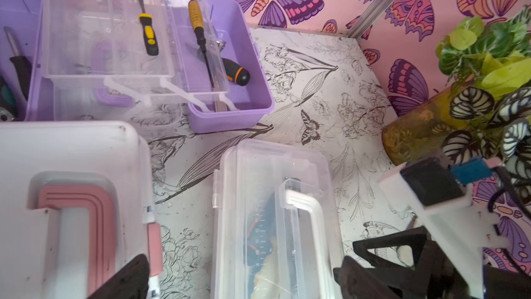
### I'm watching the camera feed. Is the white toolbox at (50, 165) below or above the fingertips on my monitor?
Above.

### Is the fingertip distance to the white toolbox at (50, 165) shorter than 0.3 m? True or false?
True.

